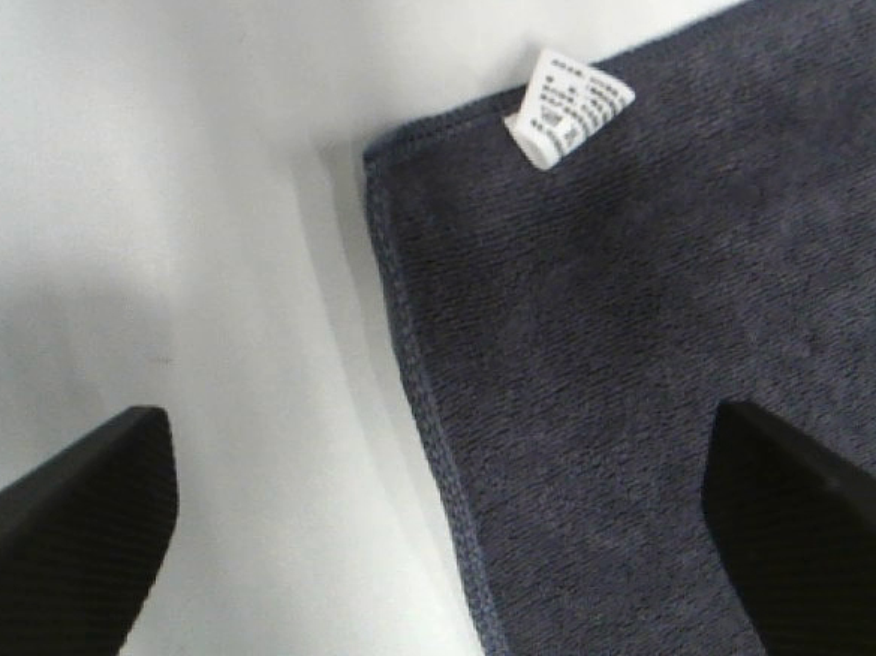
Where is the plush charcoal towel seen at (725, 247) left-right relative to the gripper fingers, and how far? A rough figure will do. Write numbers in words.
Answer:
right: seven centimetres
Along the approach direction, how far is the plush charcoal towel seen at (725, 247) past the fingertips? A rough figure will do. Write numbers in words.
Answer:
six centimetres
